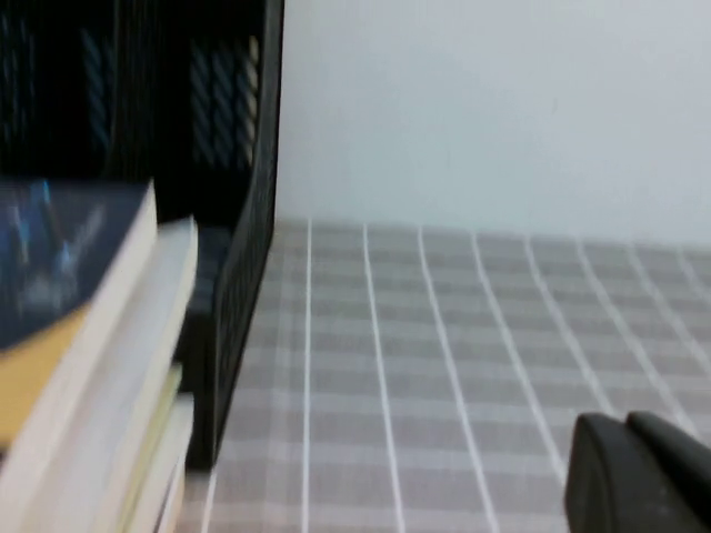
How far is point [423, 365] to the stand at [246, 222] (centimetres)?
16.0cm.

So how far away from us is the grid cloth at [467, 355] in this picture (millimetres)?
479mm.

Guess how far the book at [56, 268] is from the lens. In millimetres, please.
220mm.

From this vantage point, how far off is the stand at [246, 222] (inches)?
15.6in.

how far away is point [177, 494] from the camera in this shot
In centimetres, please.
32.1cm.

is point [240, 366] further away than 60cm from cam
No.

